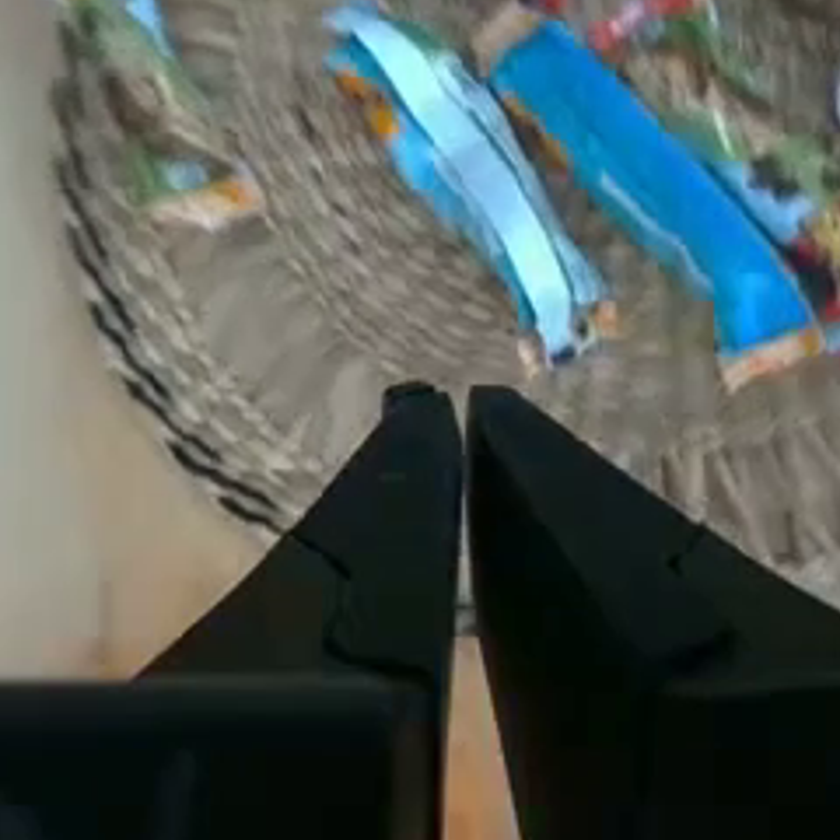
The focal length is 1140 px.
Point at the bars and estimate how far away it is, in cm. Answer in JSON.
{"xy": [663, 187], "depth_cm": 32.3}
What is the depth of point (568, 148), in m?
0.335
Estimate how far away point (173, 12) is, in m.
0.386
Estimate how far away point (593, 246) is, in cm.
34.7
